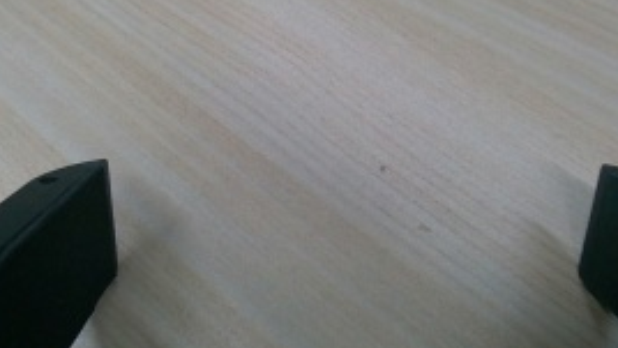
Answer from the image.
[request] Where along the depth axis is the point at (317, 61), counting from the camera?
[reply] 4.8 in.
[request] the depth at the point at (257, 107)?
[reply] 4.6 in, roughly.
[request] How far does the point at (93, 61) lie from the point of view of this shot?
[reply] It's 4.7 in away.
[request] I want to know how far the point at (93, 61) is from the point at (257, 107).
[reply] Around 1.7 in.
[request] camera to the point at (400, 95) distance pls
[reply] I'd estimate 4.6 in.
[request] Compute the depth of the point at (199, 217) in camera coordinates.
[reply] 4.2 in or so.
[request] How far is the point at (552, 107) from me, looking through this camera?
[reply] About 4.6 in from the camera.
